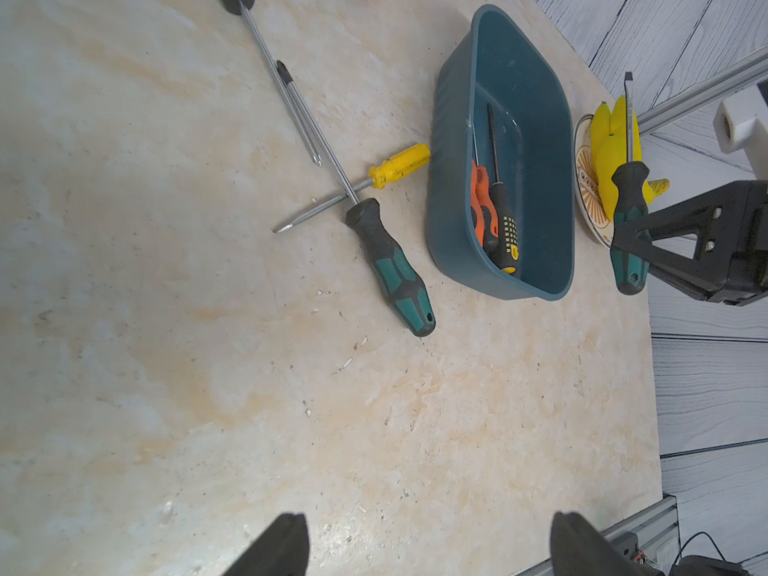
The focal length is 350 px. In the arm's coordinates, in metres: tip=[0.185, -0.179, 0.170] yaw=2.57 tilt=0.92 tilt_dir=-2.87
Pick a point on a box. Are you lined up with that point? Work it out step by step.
Box: pixel (449, 156)
Going straight down, the gripper lands at: (249, 447)
Offset right in the picture: about 0.131 m
Offset up in the picture: about 0.215 m
Picture right, in the arm's axes = (cos(yaw), sin(yaw)) = (cos(2.57), sin(2.57)) = (-0.841, 0.541)
Picture up, in the arm's axes = (-sin(yaw), cos(yaw)) = (-0.541, -0.841)
Move = offset right * picture right + offset up * picture up = 0.131 * (-0.841, 0.541) + 0.215 * (-0.541, -0.841) = (-0.226, -0.110) m
New position = tip + move = (0.185, -0.179) + (-0.226, -0.110) = (-0.041, -0.289) m
Distance to move = sqrt((-0.226)^2 + (-0.110)^2) = 0.251 m
Lined up (within 0.02 m)? 0.251 >= 0.02, so no
